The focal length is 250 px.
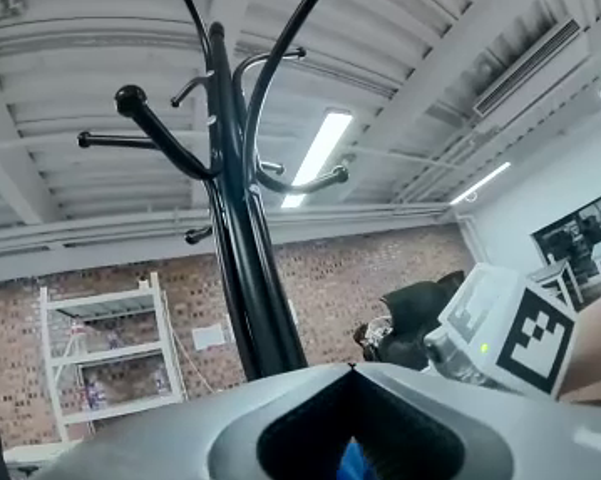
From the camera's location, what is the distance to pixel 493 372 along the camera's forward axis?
4.08 inches

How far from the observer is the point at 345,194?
10.765 feet

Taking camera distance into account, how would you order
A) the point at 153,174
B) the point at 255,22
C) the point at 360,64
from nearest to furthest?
the point at 255,22 → the point at 360,64 → the point at 153,174

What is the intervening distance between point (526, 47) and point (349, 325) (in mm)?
4060

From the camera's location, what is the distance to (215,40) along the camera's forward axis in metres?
0.364

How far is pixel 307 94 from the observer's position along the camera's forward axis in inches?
80.22

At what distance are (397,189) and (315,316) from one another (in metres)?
2.511

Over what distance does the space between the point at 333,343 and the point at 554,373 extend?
322.4 cm

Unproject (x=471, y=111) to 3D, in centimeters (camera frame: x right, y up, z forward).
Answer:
(213.5, 169.3, 256.2)

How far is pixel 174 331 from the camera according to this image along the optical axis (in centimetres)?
250.6

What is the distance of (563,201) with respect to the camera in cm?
286.0

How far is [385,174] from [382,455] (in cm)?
376.5

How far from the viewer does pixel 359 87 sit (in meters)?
2.067

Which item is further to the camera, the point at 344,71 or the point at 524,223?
the point at 524,223

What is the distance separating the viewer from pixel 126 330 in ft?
7.554

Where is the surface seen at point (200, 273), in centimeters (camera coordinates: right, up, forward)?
(-115.7, -38.1, 286.8)

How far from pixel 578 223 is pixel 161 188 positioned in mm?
6166

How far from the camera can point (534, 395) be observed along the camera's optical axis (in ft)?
0.309

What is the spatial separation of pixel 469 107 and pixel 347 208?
211.8 centimetres

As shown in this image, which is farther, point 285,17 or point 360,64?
point 360,64

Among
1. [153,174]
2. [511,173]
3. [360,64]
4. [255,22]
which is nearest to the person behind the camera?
[255,22]

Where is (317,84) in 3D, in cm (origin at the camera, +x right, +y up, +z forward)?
(10.6, 133.6, 196.4)

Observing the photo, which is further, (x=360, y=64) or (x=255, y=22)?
(x=360, y=64)
